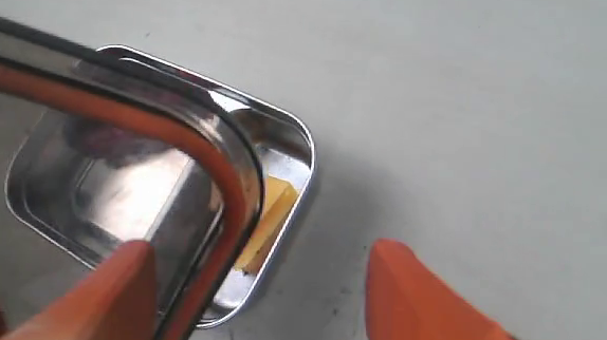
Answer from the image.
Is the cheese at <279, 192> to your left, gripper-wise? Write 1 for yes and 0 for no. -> 0
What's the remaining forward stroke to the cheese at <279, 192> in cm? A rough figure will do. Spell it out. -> twenty-one centimetres
